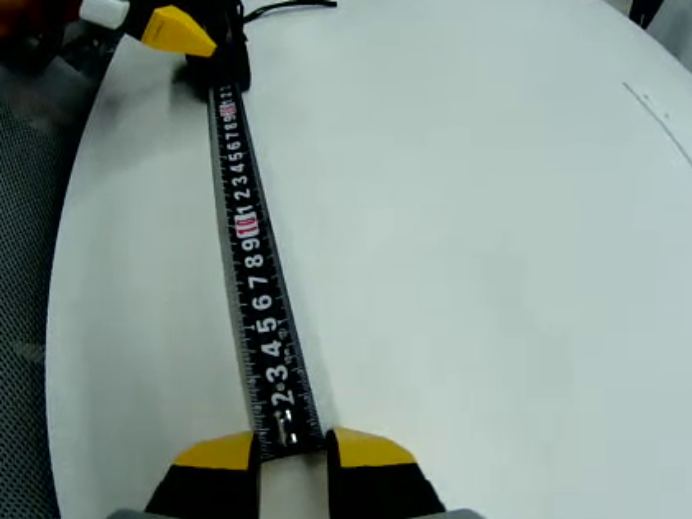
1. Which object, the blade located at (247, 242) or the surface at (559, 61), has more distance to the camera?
the surface at (559, 61)
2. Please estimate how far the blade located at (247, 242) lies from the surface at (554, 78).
~12.8 inches
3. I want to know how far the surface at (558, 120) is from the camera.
~8.9 inches
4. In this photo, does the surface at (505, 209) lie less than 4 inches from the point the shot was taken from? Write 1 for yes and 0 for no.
0
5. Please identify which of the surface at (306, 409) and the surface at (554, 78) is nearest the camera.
the surface at (306, 409)
